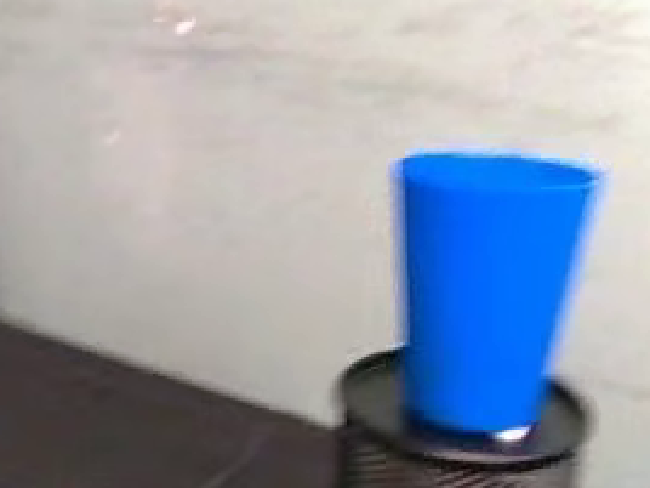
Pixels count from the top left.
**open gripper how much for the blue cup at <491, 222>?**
1.9 inches

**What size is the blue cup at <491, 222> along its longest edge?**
3.8 inches

